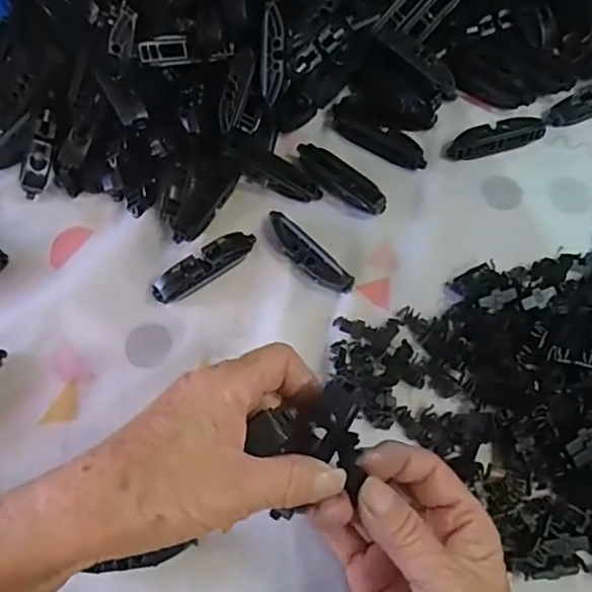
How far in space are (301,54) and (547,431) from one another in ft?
1.070

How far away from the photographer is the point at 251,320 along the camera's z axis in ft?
1.311

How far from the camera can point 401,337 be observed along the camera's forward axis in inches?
15.51

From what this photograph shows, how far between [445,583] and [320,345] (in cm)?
17.8

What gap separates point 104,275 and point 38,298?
0.157ft

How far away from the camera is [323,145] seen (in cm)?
46.7

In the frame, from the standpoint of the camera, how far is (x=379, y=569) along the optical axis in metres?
0.283

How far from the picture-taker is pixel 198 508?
0.745ft

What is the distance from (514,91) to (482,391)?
0.259 m

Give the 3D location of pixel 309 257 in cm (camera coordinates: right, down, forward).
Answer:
(1.0, -2.7, 40.7)

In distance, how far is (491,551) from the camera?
0.880ft

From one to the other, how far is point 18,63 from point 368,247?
308 mm

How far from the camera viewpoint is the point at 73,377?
38.4 cm

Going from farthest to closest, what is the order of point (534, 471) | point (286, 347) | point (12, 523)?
point (534, 471)
point (286, 347)
point (12, 523)

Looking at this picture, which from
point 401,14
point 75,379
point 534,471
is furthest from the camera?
point 401,14

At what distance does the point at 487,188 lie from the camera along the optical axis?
1.451 ft

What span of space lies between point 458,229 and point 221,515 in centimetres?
28.2

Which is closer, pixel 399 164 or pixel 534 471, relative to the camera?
pixel 534 471

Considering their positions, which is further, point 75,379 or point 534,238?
point 534,238

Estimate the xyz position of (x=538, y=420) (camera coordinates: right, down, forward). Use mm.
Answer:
(148, 76, 351)

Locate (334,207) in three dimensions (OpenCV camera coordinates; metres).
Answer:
(0.029, -0.067, 0.437)

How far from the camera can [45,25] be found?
44.5 centimetres

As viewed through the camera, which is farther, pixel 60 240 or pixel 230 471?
pixel 60 240
